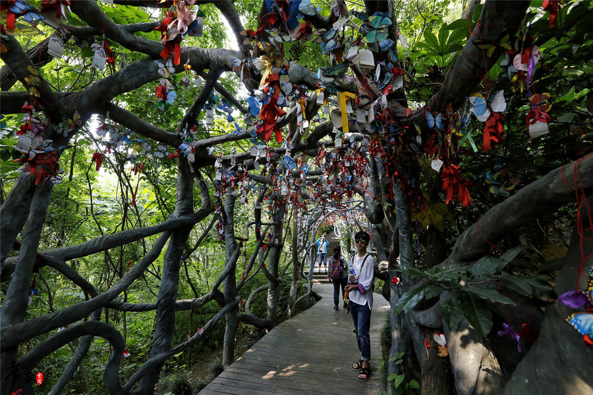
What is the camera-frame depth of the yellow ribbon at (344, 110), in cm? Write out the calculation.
Edges: (346, 91), (346, 132)
Real span across the view ≈ 22.4 cm
Span in the image = 132 - 91 = 41 px
Focal length ≈ 270 px
Depth = focal length × real span / span in the image = 270 × 22.4 / 41 = 147.5 cm
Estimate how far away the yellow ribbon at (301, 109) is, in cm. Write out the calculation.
Edges: (301, 97), (301, 121)
Real span across the view ≈ 16.8 cm
Span in the image = 121 - 97 = 24 px
Depth = focal length × real span / span in the image = 270 × 16.8 / 24 = 189.0 cm
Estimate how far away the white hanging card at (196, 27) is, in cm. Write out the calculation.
Edges: (197, 17), (197, 36)
Real span across the view ≈ 9.4 cm
Span in the image = 36 - 17 = 19 px
Depth = focal length × real span / span in the image = 270 × 9.4 / 19 = 133.6 cm
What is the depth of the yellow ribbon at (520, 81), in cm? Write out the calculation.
Edges: (519, 71), (519, 92)
Real span across the view ≈ 9.5 cm
Span in the image = 92 - 71 = 21 px
Depth = focal length × real span / span in the image = 270 × 9.5 / 21 = 122.1 cm
